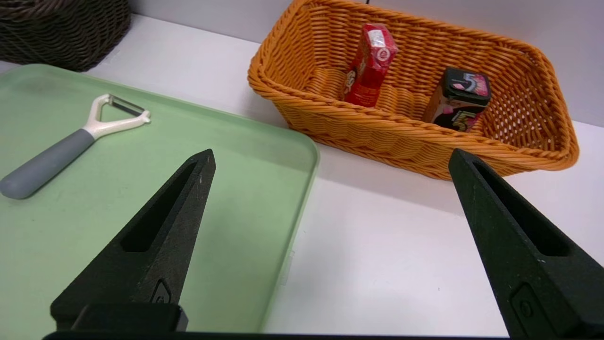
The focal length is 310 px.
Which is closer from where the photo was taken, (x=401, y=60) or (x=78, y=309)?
(x=78, y=309)

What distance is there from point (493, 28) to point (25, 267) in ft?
1.695

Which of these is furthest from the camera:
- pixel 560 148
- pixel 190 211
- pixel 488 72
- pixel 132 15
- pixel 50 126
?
pixel 132 15

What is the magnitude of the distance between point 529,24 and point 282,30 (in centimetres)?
27.8

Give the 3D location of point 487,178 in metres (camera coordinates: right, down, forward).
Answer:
(0.063, 0.002, 0.104)

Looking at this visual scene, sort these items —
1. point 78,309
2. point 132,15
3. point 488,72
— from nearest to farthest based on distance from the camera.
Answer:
1. point 78,309
2. point 488,72
3. point 132,15

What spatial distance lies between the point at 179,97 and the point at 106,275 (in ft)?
1.120

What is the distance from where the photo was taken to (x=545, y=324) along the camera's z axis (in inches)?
2.76

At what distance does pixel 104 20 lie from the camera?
37.7cm

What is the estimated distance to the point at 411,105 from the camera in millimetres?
386

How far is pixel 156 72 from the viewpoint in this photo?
398 millimetres

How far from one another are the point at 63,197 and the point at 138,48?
0.243 m

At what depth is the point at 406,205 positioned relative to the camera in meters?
0.318

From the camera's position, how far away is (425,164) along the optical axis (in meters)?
0.314

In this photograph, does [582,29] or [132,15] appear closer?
[582,29]

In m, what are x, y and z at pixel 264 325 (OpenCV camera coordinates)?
(-0.030, 0.115, 0.233)

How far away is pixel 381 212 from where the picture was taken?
30.9 cm

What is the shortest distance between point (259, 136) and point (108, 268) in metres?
0.280

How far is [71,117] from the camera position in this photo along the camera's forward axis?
0.336 metres

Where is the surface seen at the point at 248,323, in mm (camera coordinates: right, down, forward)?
(-43, 114, 234)

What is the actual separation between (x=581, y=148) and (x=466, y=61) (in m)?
0.197

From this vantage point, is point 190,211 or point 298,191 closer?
point 190,211

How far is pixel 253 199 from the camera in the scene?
11.73 inches
